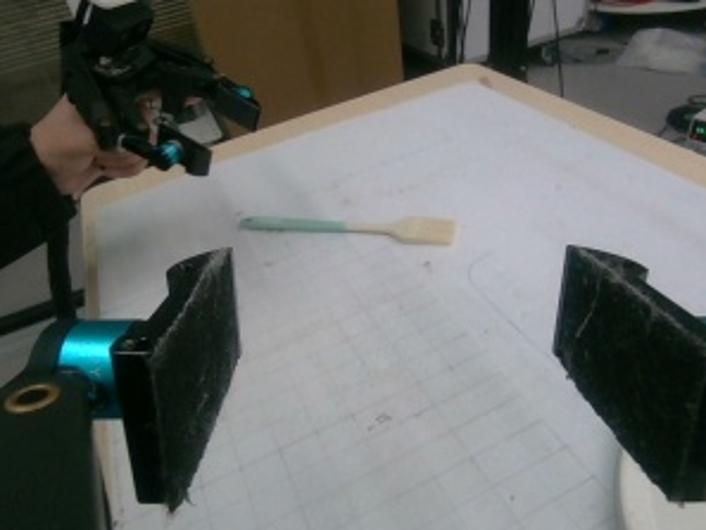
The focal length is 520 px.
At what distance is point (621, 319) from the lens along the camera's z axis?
8.4 centimetres

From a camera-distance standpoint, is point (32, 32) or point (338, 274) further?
point (32, 32)

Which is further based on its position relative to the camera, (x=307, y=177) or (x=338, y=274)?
(x=307, y=177)

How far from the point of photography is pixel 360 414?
31.9cm

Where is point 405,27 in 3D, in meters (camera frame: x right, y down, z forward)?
(0.239, -1.090, 2.361)

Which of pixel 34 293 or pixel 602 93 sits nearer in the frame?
pixel 34 293

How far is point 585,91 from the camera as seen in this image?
2.098 meters

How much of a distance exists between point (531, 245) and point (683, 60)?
2257 mm

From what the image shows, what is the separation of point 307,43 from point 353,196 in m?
1.565

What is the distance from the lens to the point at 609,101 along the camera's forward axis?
2008mm

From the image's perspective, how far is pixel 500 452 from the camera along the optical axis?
0.286m

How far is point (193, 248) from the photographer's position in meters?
0.488

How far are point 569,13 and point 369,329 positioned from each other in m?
2.520

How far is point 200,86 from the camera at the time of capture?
1.322 feet

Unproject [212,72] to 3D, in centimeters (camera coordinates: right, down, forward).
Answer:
(-11.1, -15.3, 40.7)

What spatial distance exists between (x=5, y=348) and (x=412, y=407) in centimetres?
148.6

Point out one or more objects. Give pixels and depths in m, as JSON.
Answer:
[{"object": "brush", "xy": [353, 226], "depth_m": 0.468}]

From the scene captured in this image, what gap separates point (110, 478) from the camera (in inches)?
12.18
